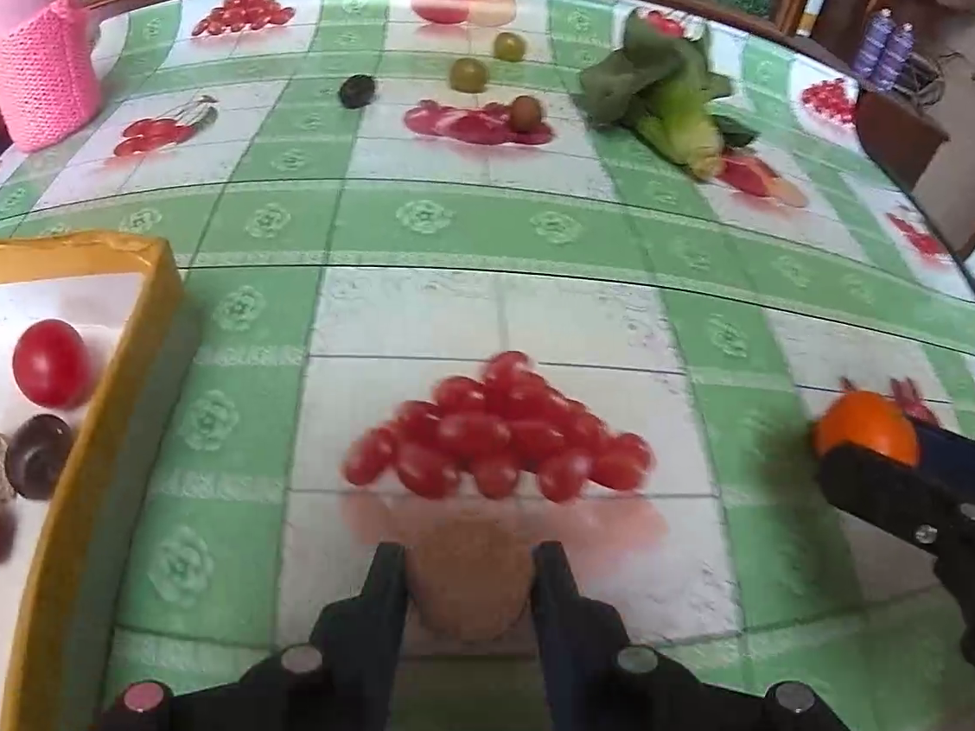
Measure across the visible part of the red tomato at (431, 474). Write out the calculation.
Physical span ≈ 2.0 cm
Edge pixels: (395, 460), (457, 485)
Span in pixels = √((457 − 395)² + (485 − 460)²) = 67 px
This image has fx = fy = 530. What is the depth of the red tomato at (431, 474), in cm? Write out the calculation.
Depth = focal length × physical span / span in pixels = 530 × 2.0 / 67 = 15.8 cm
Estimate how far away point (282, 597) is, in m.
0.130
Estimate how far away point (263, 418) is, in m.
0.158
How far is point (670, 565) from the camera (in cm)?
14.7
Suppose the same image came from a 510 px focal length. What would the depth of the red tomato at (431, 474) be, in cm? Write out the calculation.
Depth = focal length × physical span / span in pixels = 510 × 2.0 / 67 = 15.2 cm
